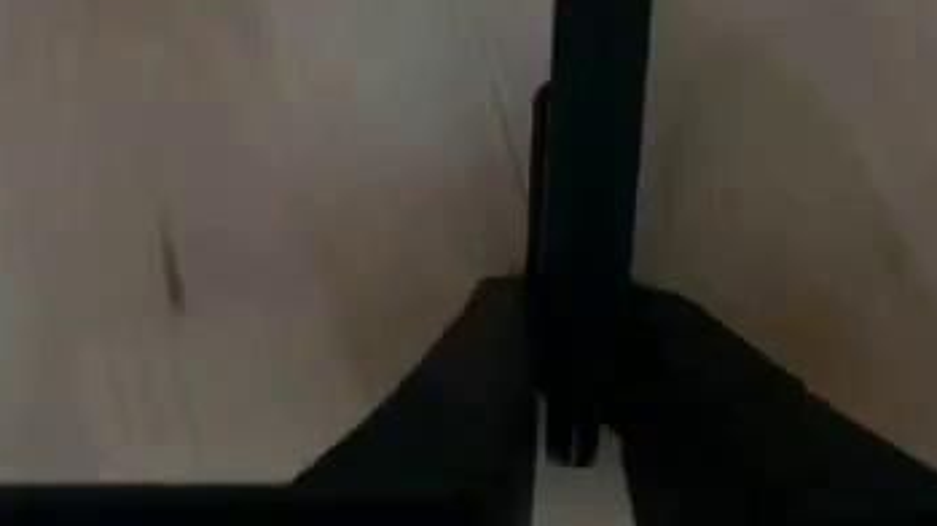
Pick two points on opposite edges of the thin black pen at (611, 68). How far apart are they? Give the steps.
True size ≈ 1.0 cm
Opposite edges: (552, 63), (646, 71)
Size in pixels = √((646 − 552)² + (71 − 63)²) = 94 px
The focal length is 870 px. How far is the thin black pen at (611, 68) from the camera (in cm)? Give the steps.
Distance from the camera = focal length × true size / size in pixels = 870 × 1.0 / 94 = 9.3 cm
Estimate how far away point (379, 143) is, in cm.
10.8
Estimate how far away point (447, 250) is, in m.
0.107
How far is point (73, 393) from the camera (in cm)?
11.9
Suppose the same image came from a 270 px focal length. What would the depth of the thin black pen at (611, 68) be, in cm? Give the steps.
Distance from the camera = focal length × true size / size in pixels = 270 × 1.0 / 94 = 2.9 cm
